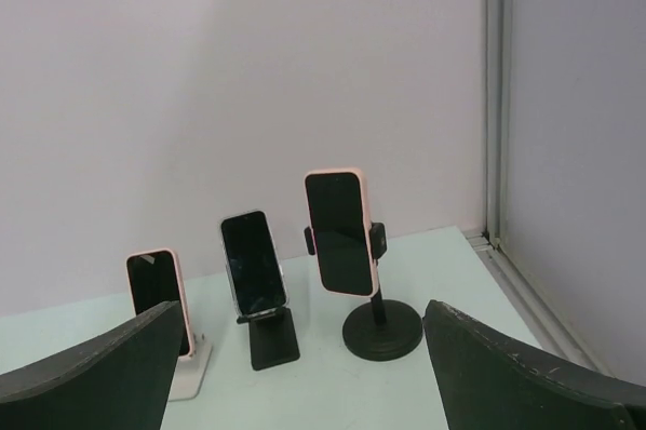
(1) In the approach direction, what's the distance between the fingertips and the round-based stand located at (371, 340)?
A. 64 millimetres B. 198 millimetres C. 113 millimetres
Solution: B. 198 millimetres
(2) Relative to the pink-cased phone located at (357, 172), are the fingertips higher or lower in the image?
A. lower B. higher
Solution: A. lower
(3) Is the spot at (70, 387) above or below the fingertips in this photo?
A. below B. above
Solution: A. below
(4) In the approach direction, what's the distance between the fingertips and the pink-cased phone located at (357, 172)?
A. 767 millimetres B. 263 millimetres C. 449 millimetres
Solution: B. 263 millimetres
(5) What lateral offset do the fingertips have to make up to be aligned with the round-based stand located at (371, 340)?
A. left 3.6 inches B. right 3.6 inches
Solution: B. right 3.6 inches
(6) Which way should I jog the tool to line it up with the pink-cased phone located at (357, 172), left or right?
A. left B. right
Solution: B. right
